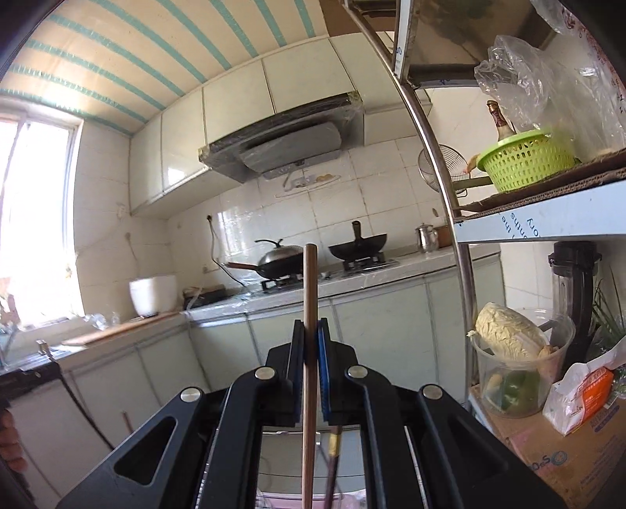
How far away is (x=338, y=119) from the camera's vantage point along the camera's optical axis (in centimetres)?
108.9

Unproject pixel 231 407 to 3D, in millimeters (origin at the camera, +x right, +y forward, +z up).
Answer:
(-24, 61, -43)

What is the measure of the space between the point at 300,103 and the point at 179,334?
1.34 meters

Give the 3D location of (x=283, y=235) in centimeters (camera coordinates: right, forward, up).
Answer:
(-17.9, 156.4, 20.0)

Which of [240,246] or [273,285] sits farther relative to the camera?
[240,246]

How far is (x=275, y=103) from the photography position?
110.7 cm

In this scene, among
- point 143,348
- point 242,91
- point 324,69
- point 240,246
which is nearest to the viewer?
point 143,348

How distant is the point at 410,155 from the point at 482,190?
681 millimetres

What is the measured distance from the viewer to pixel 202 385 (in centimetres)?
108.3

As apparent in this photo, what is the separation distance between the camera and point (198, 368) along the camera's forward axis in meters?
1.10

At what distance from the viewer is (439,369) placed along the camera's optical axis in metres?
0.88

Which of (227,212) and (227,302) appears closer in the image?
(227,302)

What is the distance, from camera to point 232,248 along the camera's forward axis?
164.8cm

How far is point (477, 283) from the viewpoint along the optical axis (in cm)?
82.5

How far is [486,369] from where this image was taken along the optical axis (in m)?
0.41

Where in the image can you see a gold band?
(333, 450)

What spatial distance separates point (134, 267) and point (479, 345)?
73.00 inches

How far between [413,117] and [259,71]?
1.23 m

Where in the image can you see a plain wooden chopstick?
[310, 313]
